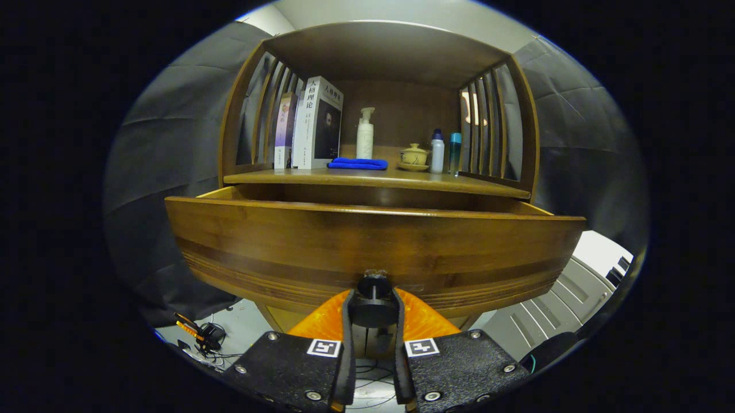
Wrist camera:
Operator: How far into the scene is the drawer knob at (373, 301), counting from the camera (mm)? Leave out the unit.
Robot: 113
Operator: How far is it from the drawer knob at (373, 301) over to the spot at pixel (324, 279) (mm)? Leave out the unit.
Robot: 53
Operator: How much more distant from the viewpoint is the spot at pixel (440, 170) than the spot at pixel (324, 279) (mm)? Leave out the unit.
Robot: 298
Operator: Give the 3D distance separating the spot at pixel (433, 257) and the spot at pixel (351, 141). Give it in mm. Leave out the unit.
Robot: 507
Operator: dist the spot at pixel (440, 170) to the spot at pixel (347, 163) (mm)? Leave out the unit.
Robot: 233
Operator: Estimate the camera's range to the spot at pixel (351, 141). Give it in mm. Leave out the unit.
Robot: 534
